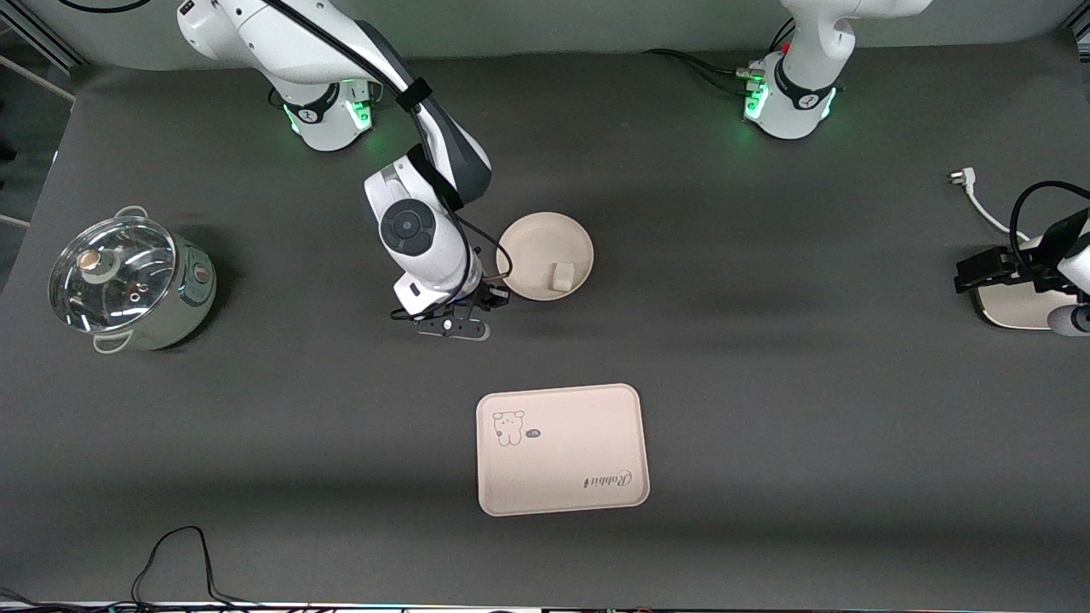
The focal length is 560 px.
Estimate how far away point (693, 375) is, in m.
1.053
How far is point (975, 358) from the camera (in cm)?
103.6
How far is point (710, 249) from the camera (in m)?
1.144
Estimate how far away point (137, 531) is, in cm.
100.0
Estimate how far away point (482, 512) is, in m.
0.980
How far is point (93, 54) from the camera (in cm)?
134.3
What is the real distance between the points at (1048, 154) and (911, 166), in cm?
28.9
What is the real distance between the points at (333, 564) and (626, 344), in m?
0.657
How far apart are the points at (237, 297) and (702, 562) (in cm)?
103.4
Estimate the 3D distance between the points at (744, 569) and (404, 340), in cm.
74.0
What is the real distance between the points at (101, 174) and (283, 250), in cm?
51.1
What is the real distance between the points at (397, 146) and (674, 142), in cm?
62.3
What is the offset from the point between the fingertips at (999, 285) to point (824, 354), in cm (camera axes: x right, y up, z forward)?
-1.6, -11.6, 38.5
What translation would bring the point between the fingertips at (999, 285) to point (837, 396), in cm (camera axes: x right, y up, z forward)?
-0.6, -19.1, 35.8
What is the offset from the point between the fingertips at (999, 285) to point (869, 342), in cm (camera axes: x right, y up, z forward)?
7.2, -9.4, 38.9
